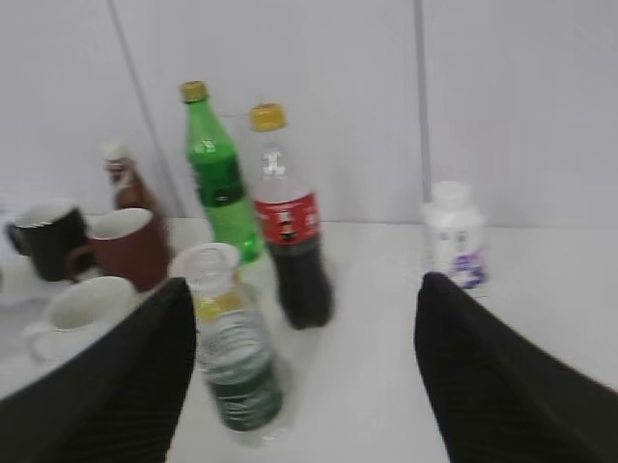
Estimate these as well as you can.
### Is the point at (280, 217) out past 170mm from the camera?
yep

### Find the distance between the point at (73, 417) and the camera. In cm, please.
6.4cm from the camera.

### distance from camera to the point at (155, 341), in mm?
Roughly 92mm.

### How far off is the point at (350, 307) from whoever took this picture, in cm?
The depth is 46.8cm.

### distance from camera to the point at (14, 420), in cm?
Around 6.3cm.

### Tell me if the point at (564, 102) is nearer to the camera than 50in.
yep

